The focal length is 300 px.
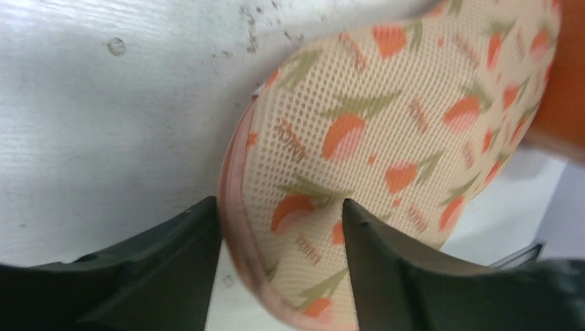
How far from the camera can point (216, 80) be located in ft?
0.482

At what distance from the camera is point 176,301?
3.62 inches

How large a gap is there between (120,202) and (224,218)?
52 millimetres

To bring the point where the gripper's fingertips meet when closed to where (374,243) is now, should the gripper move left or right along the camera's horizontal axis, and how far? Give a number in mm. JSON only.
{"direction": "right", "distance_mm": 30}

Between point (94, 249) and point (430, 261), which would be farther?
point (94, 249)

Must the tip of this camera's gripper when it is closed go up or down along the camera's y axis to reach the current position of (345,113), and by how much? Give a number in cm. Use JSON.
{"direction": "up", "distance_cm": 4.3}

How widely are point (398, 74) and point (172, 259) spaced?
128mm

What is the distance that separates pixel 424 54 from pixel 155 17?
0.128 meters

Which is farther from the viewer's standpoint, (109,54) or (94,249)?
(94,249)

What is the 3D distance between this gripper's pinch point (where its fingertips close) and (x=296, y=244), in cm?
2.2

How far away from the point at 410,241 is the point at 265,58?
0.379 ft

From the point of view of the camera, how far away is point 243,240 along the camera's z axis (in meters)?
0.131

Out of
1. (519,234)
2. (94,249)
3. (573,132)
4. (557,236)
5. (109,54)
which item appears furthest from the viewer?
(557,236)

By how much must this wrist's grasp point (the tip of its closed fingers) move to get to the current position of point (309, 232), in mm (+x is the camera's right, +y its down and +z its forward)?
(14, 15, 2)

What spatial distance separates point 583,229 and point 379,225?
73.5cm

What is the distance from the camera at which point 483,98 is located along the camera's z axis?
0.179 meters

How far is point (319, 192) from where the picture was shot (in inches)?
5.64

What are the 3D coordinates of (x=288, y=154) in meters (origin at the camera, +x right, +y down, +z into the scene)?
(-0.001, -0.007, 0.129)

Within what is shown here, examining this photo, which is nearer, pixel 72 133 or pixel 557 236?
pixel 72 133

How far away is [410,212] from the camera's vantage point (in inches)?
7.29

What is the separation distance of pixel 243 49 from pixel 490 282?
0.142 metres

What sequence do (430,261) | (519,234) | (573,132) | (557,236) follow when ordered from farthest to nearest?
(557,236)
(519,234)
(573,132)
(430,261)

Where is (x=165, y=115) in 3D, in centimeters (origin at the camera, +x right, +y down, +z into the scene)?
(-5.9, -2.5, 13.9)

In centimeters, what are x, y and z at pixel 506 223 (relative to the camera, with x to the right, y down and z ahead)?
(34.6, 8.6, 47.3)

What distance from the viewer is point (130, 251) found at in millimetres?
79

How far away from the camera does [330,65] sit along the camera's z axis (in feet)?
0.416

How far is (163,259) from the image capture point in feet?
0.271
